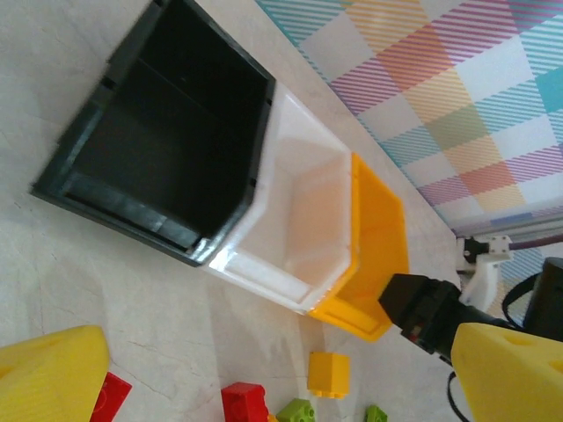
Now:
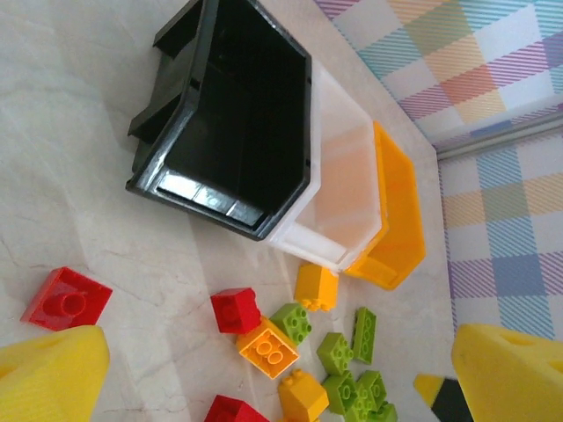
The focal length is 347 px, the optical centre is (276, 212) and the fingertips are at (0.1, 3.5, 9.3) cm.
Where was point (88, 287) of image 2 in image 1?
[111, 381]
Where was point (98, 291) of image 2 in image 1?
[119, 386]
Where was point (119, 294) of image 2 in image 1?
[136, 385]
